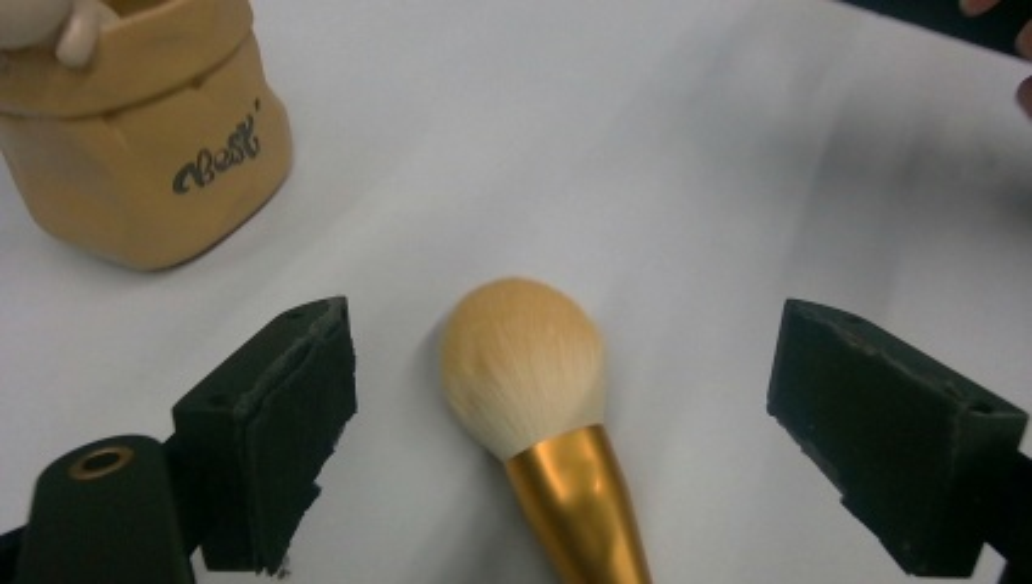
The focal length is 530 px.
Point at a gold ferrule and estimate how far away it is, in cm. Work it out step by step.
Location: (563, 473)
Edges: (539, 534), (630, 498)
Span in pixels = √((630 − 539)² + (534 − 498)²) = 98 px
Physical span ≈ 2.4 cm
Depth = focal length × physical span ÷ span in pixels = 530 × 2.4 ÷ 98 = 13.0 cm
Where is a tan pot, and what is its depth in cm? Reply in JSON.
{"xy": [144, 137], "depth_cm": 14.3}
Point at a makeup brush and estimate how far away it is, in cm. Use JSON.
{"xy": [522, 346], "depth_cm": 14.0}
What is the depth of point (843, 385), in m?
0.070
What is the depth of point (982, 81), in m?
0.291
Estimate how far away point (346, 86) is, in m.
0.241
